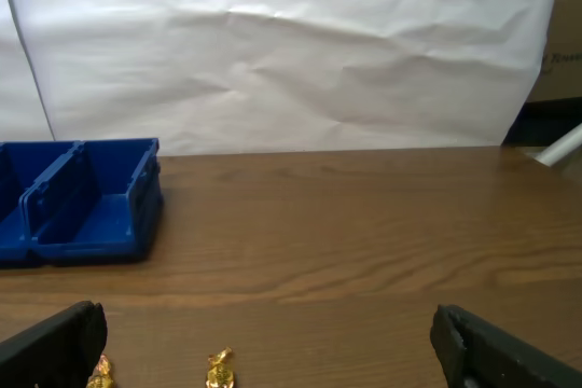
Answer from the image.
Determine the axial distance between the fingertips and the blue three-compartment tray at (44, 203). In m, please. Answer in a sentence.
Projected onto the approach axis, the distance from the fingertips to the blue three-compartment tray at (44, 203) comes to 0.228 meters.

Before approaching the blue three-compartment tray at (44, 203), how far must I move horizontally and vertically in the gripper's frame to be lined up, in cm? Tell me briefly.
The gripper should go 23.1 centimeters left and 9.7 centimeters down.

